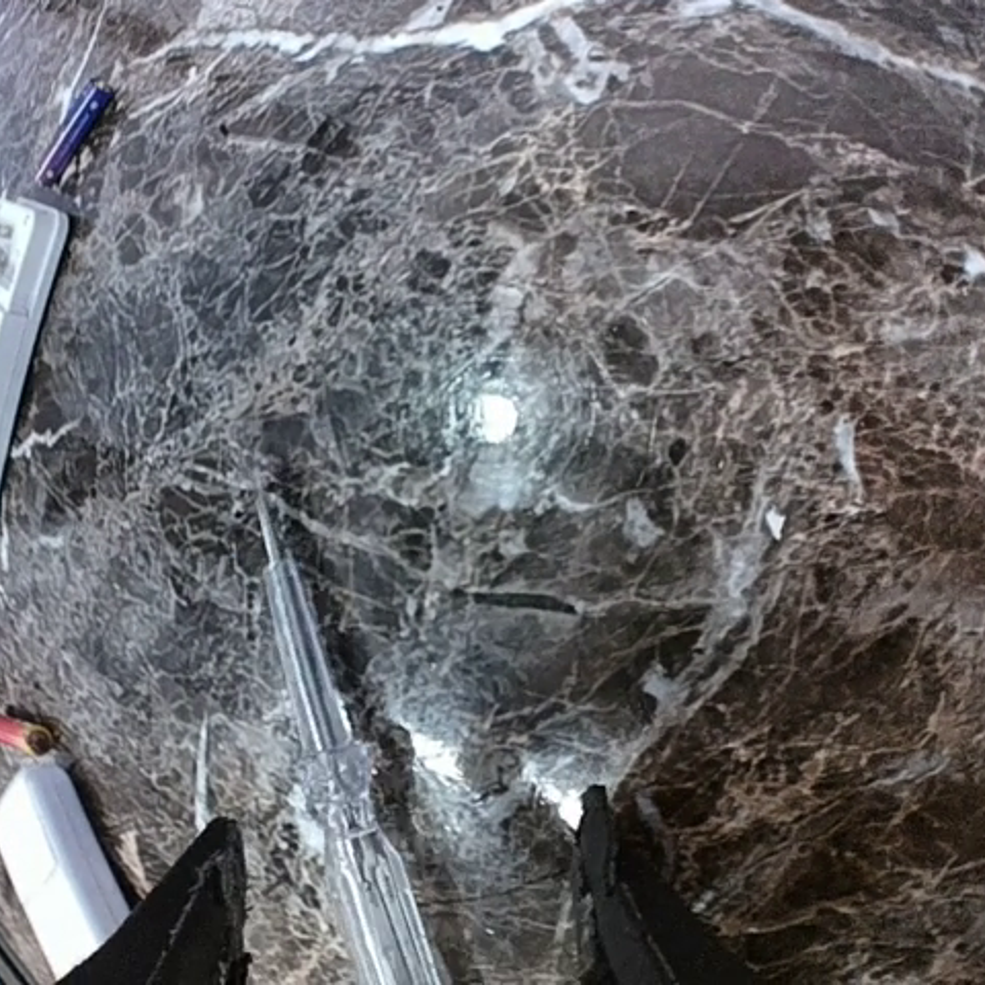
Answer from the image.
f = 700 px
Turn this picture through a half turn: is the blue-purple battery at (x=85, y=113) then on the right or left of it?
right
Were the red-orange battery at (x=25, y=737) dragged directly toward the gripper, would it drift left or right in this view?
right
